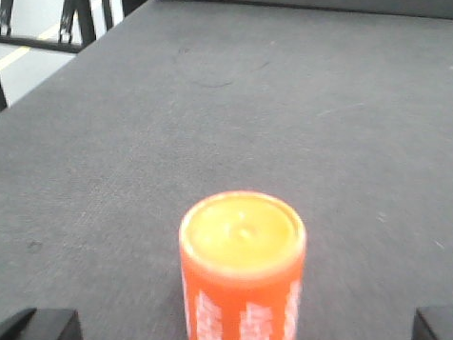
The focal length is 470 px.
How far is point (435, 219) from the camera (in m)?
0.30
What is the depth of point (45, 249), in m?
0.26
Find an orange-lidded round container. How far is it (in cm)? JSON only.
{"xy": [242, 237], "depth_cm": 15.8}
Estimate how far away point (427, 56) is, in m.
0.52
